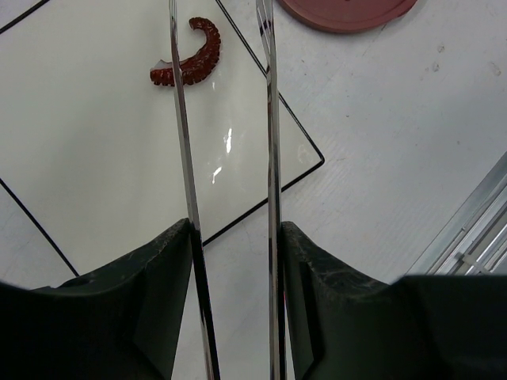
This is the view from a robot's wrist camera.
<question>For alignment with the red disc lid seen at [338, 16], is a rightward move of the end effector required?</question>
<answer>yes</answer>
<question>lateral offset of the glossy white square plate seen at [90, 162] from the gripper fingers?</question>
<answer>left: 0.120 m</answer>
<question>If the end effector travels 0.1 m straight along where it's pointed, does it stop short of the red disc lid seen at [338, 16]?</question>
<answer>yes</answer>
